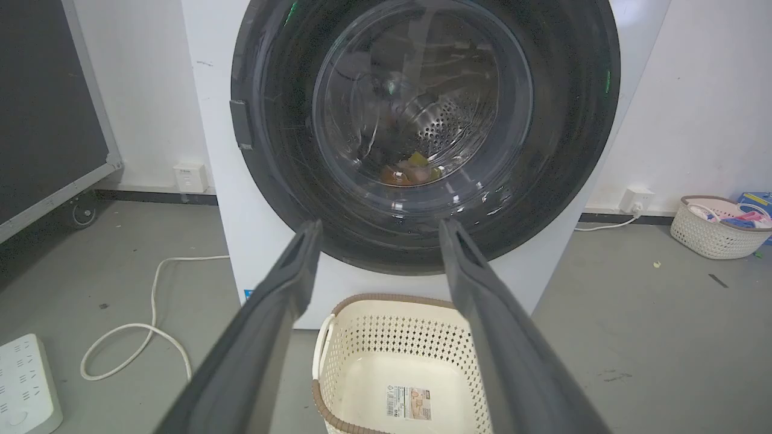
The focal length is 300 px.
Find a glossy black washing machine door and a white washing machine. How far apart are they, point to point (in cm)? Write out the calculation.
Glossy black washing machine door: at (277, 150), depth ≈ 40.6 cm
White washing machine: at (241, 241), depth ≈ 50.9 cm
Difference in the image plane ≈ 16.9 cm
Depth difference = 50.9 - 40.6 = 10.3 cm
Total distance = √(difference in the image plane² + depth difference²) = √(16.9² + 10.3²) = 19.8 cm
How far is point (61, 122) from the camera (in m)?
0.772
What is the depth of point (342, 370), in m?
0.575
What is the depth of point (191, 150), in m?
0.999
